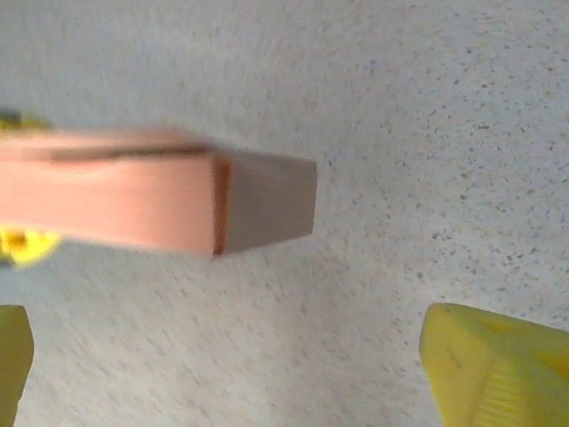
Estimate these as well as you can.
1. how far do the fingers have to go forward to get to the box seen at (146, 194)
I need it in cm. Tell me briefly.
9.6 centimeters forward.
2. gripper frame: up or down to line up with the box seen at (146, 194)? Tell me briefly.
Move down.
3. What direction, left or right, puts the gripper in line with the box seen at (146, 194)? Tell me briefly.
Left, no doubt.
